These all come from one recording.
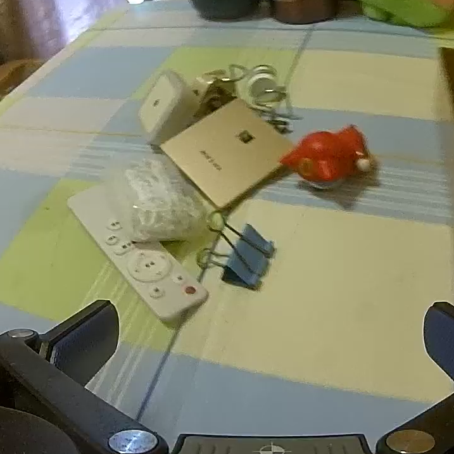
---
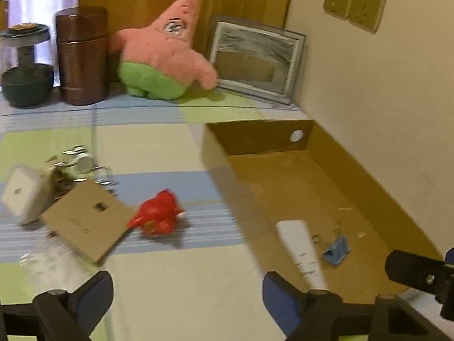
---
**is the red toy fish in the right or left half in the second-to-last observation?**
right

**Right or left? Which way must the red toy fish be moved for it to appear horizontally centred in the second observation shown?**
right

